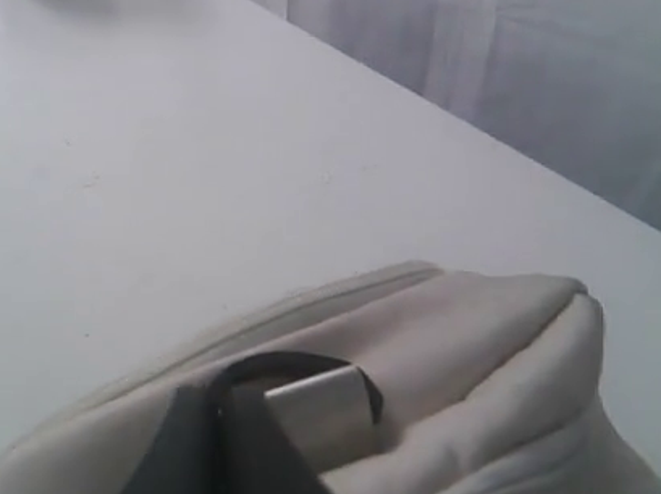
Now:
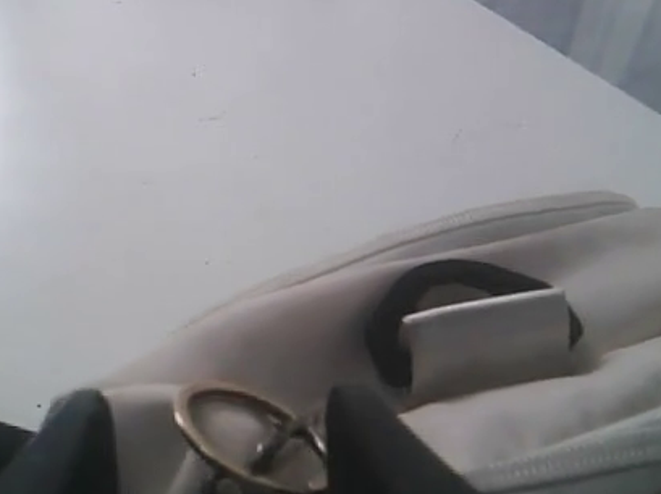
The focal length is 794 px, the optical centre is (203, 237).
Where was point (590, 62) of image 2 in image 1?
[445, 93]
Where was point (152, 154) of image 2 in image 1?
[29, 226]
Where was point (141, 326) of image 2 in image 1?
[25, 406]
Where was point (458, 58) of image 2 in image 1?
[320, 104]
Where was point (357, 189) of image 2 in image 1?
[232, 242]
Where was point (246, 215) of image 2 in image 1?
[126, 279]
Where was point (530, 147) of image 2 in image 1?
[390, 185]
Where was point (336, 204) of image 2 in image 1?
[213, 258]
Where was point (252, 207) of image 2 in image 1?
[132, 270]
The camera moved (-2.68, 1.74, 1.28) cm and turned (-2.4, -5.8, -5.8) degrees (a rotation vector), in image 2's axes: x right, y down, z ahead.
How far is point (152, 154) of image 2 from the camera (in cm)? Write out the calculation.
In image 1: (29, 226)
Lens distortion: small
Without the rotation = (29, 226) rotated by (2.4, 5.8, 5.8) degrees = (115, 180)
Disparity in x = 115 - 152 = -37 px
Pixels from centre = 115 - 203 = -88 px
Depth = (focal length * move right - pixels from centre * move ahead) / disparity = (794 * (-2.68) - (-88) * 1.28) / (-37) = (-2127.92 - (-112.64)) / (-37) = -2015.28 / (-37) = 54.5 cm
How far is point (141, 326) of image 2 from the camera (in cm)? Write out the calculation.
In image 1: (25, 406)
Lens distortion: small
Without the rotation = (25, 406) rotated by (2.4, 5.8, 5.8) degrees = (95, 355)
Disparity in x = 95 - 141 = -46 px
Pixels from centre = 95 - 203 = -108 px
Depth = (focal length * move right - pixels from centre * move ahead) / disparity = (794 * (-2.68) - (-108) * 1.28) / (-46) = (-2127.92 - (-138.24)) / (-46) = -1989.68 / (-46) = 43.3 cm
